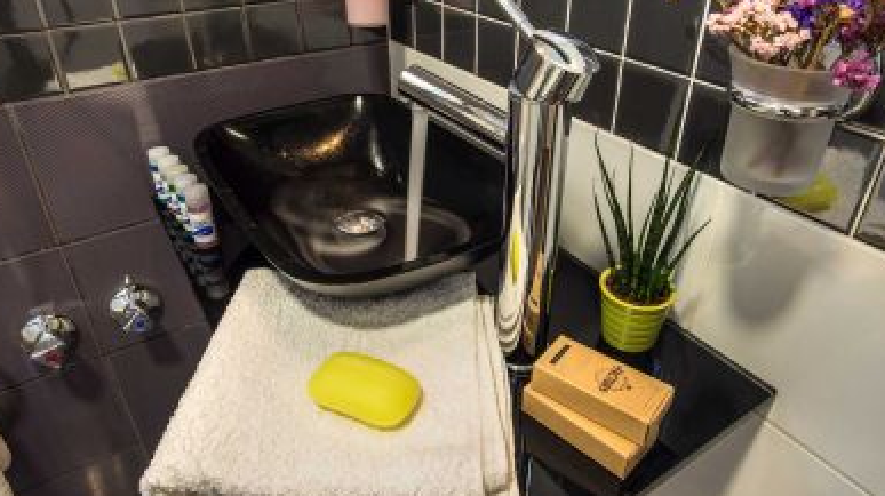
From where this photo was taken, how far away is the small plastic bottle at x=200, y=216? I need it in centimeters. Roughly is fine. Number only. 75
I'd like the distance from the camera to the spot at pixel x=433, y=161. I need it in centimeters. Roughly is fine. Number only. 80
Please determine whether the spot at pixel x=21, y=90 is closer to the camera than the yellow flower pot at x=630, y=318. no
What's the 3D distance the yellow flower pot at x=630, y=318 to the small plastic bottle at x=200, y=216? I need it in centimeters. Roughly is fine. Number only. 44
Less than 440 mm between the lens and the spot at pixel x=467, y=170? no
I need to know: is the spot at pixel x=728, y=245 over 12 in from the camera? yes
